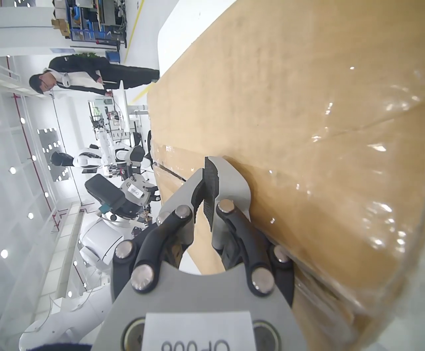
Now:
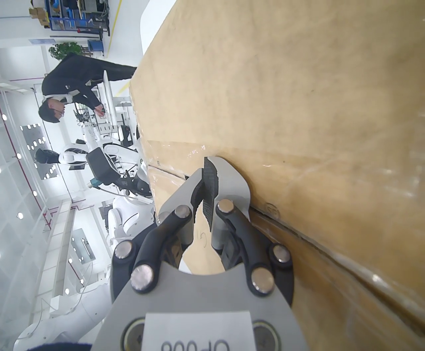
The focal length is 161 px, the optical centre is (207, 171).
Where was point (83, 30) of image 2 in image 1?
[101, 41]
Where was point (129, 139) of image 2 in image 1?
[140, 145]
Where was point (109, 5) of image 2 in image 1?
[126, 19]
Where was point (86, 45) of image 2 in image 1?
[104, 55]
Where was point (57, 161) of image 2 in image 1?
[71, 164]
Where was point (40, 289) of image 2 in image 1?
[43, 290]
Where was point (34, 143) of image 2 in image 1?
[49, 146]
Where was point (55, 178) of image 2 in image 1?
[67, 180]
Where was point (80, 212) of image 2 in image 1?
[88, 215]
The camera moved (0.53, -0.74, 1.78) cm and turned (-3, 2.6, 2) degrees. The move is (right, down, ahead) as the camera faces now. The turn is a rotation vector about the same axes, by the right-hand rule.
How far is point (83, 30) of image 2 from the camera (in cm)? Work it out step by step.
Same point in image 1: (101, 41)
Lens distortion: too large to triangulate
Estimated depth ~ 375.1 cm
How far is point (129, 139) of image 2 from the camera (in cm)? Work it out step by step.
Same point in image 1: (140, 145)
Lens distortion: small
With the camera's turn undone = (140, 145) rotated by (3, -2.6, -2) degrees = (130, 138)
Shift in x = 130 - 129 = 1 px, too small to triangulate
Estimated depth ~ 391.3 cm
